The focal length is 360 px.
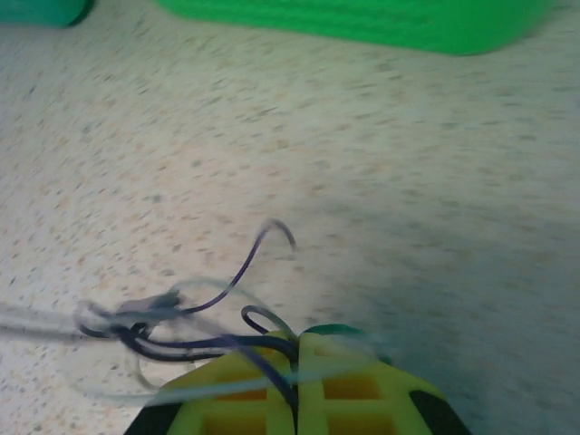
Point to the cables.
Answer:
(195, 343)

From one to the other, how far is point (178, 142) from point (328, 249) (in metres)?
0.096

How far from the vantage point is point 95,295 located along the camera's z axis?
0.562ft

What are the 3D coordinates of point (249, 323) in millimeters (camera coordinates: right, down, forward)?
(-17, 41, 143)

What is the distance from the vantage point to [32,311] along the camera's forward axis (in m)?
0.181

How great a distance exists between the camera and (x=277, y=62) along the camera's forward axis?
173 millimetres

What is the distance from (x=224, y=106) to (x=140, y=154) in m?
0.051

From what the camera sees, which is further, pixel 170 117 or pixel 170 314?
pixel 170 117

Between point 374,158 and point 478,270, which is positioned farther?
point 374,158

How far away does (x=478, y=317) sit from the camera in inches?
4.77

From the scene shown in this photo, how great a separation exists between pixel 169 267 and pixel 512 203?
14.3 cm

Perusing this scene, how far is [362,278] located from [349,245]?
0.014m

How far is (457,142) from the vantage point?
13.8cm

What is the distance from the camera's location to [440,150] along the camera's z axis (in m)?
0.139

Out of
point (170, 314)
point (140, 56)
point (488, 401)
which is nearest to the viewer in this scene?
point (488, 401)

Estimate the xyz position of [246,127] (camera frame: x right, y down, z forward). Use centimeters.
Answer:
(-2.1, -4.5, 17.0)

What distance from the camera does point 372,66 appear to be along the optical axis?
0.157 m

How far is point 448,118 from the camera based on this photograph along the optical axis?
0.142m
